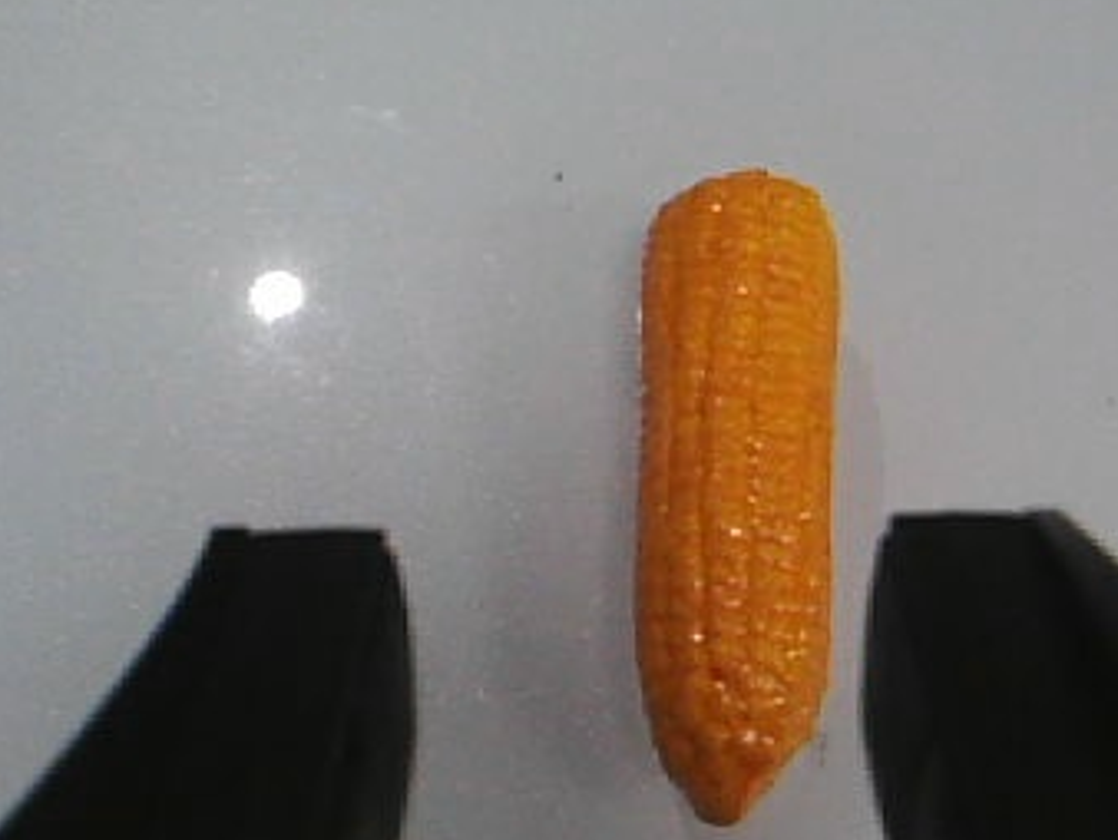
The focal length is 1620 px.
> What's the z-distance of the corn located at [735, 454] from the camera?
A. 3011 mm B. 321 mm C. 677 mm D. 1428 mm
B. 321 mm
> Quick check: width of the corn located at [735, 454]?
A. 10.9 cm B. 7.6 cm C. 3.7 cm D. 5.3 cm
C. 3.7 cm
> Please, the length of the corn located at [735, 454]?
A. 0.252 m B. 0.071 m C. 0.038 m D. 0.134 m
D. 0.134 m
